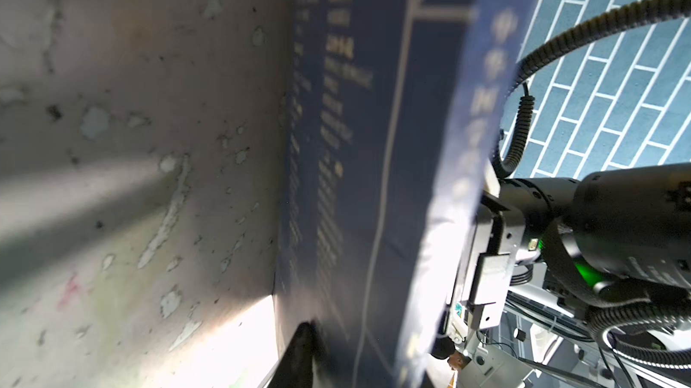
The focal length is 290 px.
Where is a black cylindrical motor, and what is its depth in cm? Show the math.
Location: (668, 224)
Opposite edges: (668, 165), (668, 284)
Span in pixels = 284 - 165 = 119 px
Actual span ~ 5.0 cm
Distance = focal length * actual span / span in pixels = 290 * 5.0 / 119 = 12.2 cm
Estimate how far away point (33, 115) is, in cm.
6.4
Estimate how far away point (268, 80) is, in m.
0.126
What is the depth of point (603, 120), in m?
0.627
